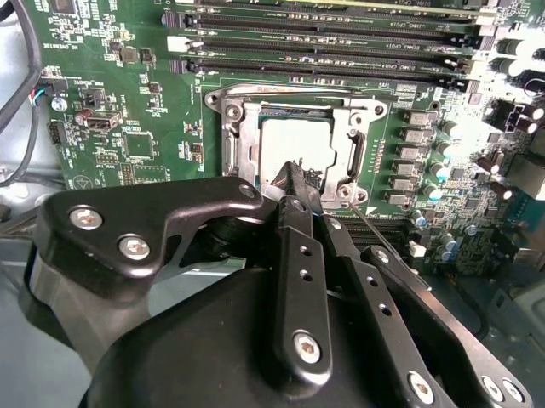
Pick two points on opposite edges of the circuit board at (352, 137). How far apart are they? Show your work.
Physical size ≈ 28.6 cm
Edge pixels: (51, 137), (536, 137)
Size in the image = 536 − 51 = 485 px
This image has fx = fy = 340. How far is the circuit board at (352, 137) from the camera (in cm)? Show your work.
Distance from the camera = focal length × physical size / size in the image = 340 × 28.6 / 485 = 20.0 cm
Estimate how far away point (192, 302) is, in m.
0.072
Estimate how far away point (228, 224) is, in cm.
11.0
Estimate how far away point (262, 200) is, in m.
0.122
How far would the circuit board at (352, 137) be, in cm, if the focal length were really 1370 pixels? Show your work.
Distance from the camera = focal length × physical size / size in the image = 1370 × 28.6 / 485 = 80.8 cm
